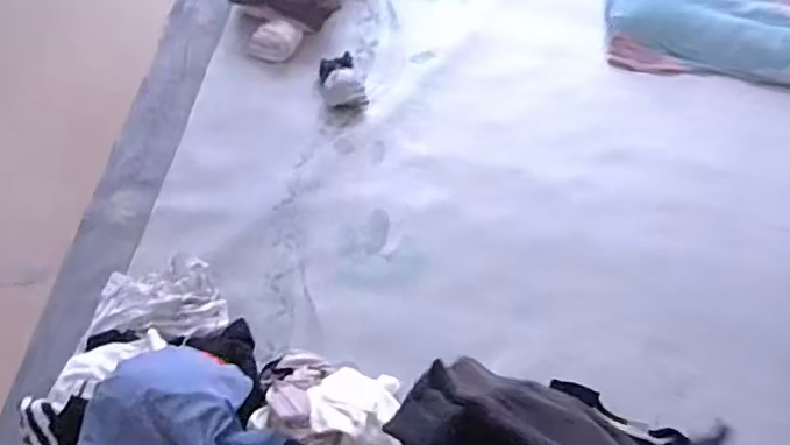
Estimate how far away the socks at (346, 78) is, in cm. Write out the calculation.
Edges: (345, 51), (345, 111)
Physical span ~ 11.6 cm
Apparent span = 111 - 51 = 60 px
Focal length ~ 660 px
Distance from the camera = focal length * physical span / apparent span = 660 * 11.6 / 60 = 127.6 cm
